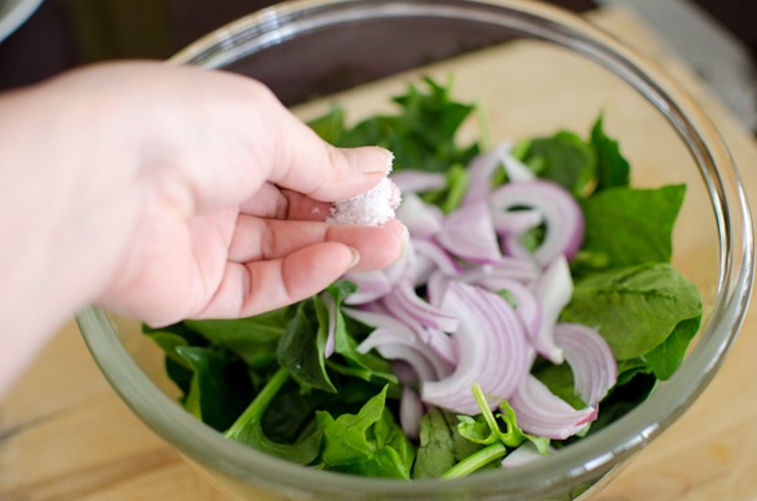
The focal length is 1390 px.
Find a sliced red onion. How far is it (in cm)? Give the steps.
Position in the image: (480, 350)
Edges: (468, 413), (491, 293)
Size in the image = √((491 - 468)² + (413 - 293)²) = 122 px
Real size ≈ 4.8 cm
Distance from the camera = focal length × real size / size in the image = 1390 × 4.8 / 122 = 54.7 cm
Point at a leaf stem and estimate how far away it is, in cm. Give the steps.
Position in the image: (260, 402)
Edges: (229, 437), (286, 370)
Size in the image = √((286 - 229)² + (437 - 370)²) = 88 px
Real size ≈ 3.5 cm
Distance from the camera = focal length × real size / size in the image = 1390 × 3.5 / 88 = 55.3 cm
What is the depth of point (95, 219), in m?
0.408
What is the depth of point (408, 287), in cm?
56.5
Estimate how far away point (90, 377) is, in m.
0.606
